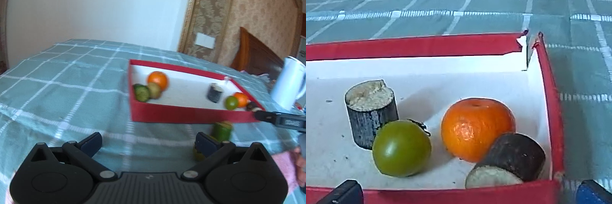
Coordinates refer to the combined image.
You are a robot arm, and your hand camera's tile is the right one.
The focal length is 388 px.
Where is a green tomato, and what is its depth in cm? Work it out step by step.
Pixel: (402, 148)
Opposite edges: (372, 148), (431, 148)
Span in the image = 431 - 372 = 59 px
Real span ≈ 3.5 cm
Depth = focal length · real span / span in the image = 388 · 3.5 / 59 = 23.0 cm
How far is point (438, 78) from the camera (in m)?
0.335
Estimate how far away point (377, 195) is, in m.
0.173
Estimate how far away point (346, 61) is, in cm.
34.7
